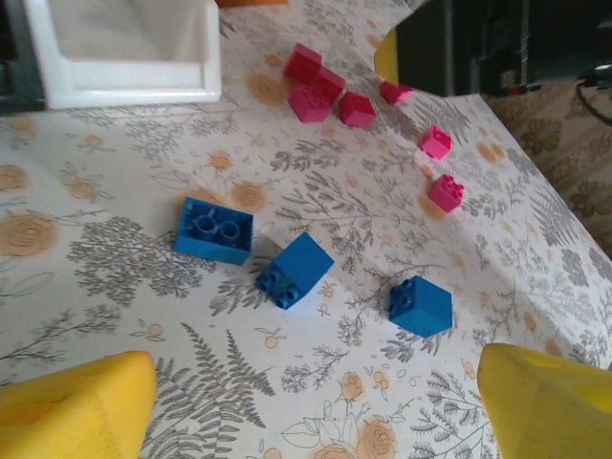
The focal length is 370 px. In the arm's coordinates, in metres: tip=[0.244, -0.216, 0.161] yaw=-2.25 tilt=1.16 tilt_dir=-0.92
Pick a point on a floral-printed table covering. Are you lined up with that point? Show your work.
Floral-printed table covering: pixel (115, 316)
Going straight down, the gripper lands at: (186, 440)
Gap right in the image ≈ -0.052 m
Gap up in the image ≈ 0.058 m
Image right, in the arm's axes = (cos(yaw), sin(yaw)) = (cos(-2.25), sin(-2.25)) = (-0.628, -0.778)
Image up, in the arm's axes = (-sin(yaw), cos(yaw)) = (0.778, -0.628)
Move = gap right × image right + gap up × image up = -0.052 × (-0.628, -0.778) + 0.058 × (0.778, -0.628) = (0.078, 0.004) m
New position = tip + move = (0.244, -0.216) + (0.078, 0.004) = (0.322, -0.212) m
Length of the move = √(0.078² + 0.004²) = 0.078 m
Lined up (within 0.02 m)? 0.078 ≥ 0.02, so no
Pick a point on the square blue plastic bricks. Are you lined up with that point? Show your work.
Square blue plastic bricks: pixel (213, 229)
Going straight down, the gripper lands at: (186, 440)
Gap right in the image ≈ -0.010 m, ignoring height (the point only appears right of the landing spot because of the viewpoint)
Gap up in the image ≈ 0.118 m
Image right, in the arm's axes = (cos(yaw), sin(yaw)) = (cos(-2.25), sin(-2.25)) = (-0.628, -0.778)
Image up, in the arm's axes = (-sin(yaw), cos(yaw)) = (0.778, -0.628)
Move = gap right × image right + gap up × image up = -0.010 × (-0.628, -0.778) + 0.118 × (0.778, -0.628) = (0.098, -0.066) m
New position = tip + move = (0.244, -0.216) + (0.098, -0.066) = (0.342, -0.282) m
Length of the move = √(0.098² + (-0.066)²) = 0.118 m
Lined up (within 0.02 m)? 0.118 ≥ 0.02, so no
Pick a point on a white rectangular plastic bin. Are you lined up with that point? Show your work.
White rectangular plastic bin: pixel (125, 84)
Going straight down, the gripper lands at: (186, 440)
Gap right in the image ≈ -0.090 m
Gap up in the image ≈ 0.199 m
Image right, in the arm's axes = (cos(yaw), sin(yaw)) = (cos(-2.25), sin(-2.25)) = (-0.628, -0.778)
Image up, in the arm's axes = (-sin(yaw), cos(yaw)) = (0.778, -0.628)
Move = gap right × image right + gap up × image up = -0.090 × (-0.628, -0.778) + 0.199 × (0.778, -0.628) = (0.211, -0.055) m
New position = tip + move = (0.244, -0.216) + (0.211, -0.055) = (0.455, -0.271) m
Length of the move = √(0.211² + (-0.055)²) = 0.218 m
Lined up (within 0.02 m)? 0.218 ≥ 0.02, so no
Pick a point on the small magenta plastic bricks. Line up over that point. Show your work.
Small magenta plastic bricks: pixel (311, 100)
Going straight down, the gripper lands at: (186, 440)
Gap right in the image ≈ 0.057 m
Gap up in the image ≈ 0.294 m
Image right, in the arm's axes = (cos(yaw), sin(yaw)) = (cos(-2.25), sin(-2.25)) = (-0.628, -0.778)
Image up, in the arm's axes = (-sin(yaw), cos(yaw)) = (0.778, -0.628)
Move = gap right × image right + gap up × image up = 0.057 × (-0.628, -0.778) + 0.294 × (0.778, -0.628) = (0.193, -0.229) m
New position = tip + move = (0.244, -0.216) + (0.193, -0.229) = (0.437, -0.445) m
Length of the move = √(0.193² + (-0.229)²) = 0.299 m
Lined up before moving (within 0.02 m)? 0.299 ≥ 0.02, so no
